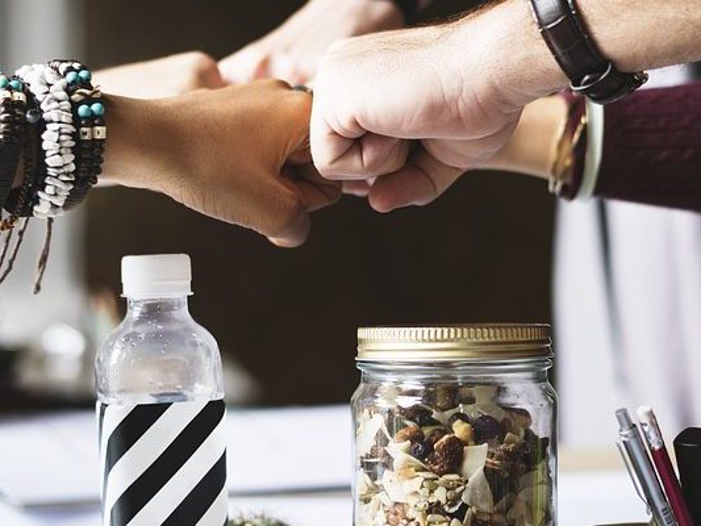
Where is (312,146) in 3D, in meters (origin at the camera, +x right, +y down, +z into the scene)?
(-0.03, -0.08, 0.76)

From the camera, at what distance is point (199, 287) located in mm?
2525

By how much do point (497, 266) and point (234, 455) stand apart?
157 cm

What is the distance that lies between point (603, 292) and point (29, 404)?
1228 mm

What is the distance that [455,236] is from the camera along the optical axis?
254 cm

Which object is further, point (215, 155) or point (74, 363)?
point (74, 363)

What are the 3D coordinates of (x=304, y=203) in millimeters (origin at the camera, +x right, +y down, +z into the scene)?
(-34, -44, 808)

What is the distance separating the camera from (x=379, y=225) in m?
2.56

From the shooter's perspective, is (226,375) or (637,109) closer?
(637,109)

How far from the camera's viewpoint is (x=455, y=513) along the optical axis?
1.64 ft

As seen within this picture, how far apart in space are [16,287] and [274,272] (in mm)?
573

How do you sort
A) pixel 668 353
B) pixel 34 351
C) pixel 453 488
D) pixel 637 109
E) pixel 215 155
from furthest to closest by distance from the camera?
1. pixel 34 351
2. pixel 668 353
3. pixel 637 109
4. pixel 215 155
5. pixel 453 488

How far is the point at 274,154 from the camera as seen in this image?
0.77 meters

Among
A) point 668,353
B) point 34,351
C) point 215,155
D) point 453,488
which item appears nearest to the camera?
point 453,488

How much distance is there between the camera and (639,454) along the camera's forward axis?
513 mm

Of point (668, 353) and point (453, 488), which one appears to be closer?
point (453, 488)

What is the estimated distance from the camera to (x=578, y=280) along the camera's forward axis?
2246 millimetres

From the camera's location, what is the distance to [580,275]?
2247 mm

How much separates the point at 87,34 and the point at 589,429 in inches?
55.5

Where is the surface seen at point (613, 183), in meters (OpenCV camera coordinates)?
(0.24, -0.07, 0.96)

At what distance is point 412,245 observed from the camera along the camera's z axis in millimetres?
2559

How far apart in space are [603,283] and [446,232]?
1.66ft

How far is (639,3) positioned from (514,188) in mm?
1947
